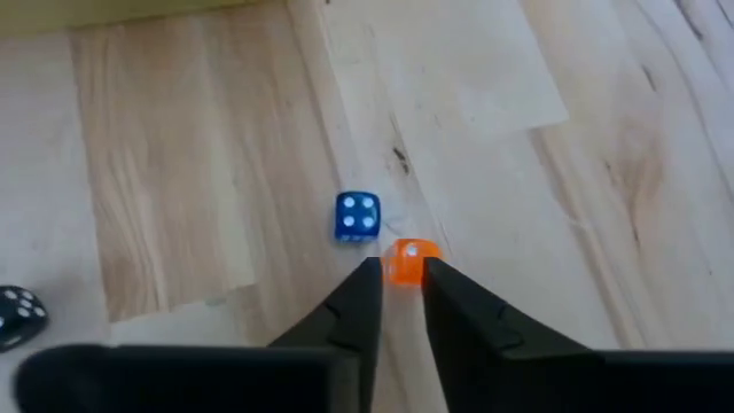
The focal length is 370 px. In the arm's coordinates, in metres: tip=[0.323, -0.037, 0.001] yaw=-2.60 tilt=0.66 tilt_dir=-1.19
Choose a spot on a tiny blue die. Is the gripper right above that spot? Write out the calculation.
Tiny blue die: at (358, 204)
Spot straight below the gripper: (399, 274)
Error right in the picture ≈ -0.013 m
Error up in the picture ≈ 0.021 m
Picture right, in the arm's axes = (cos(yaw), sin(yaw)) = (cos(-2.60), sin(-2.60)) = (-0.857, -0.516)
Picture up, in the arm's axes = (-sin(yaw), cos(yaw)) = (0.516, -0.857)
Move = error right × picture right + error up × picture up = -0.013 × (-0.857, -0.516) + 0.021 × (0.516, -0.857) = (0.022, -0.011) m
New position = tip + move = (0.323, -0.037) + (0.022, -0.011) = (0.345, -0.048) m
Distance to move = √(0.022² + (-0.011)²) = 0.025 m
Lined up (within 0.02 m)? 0.025 ≥ 0.02, so no
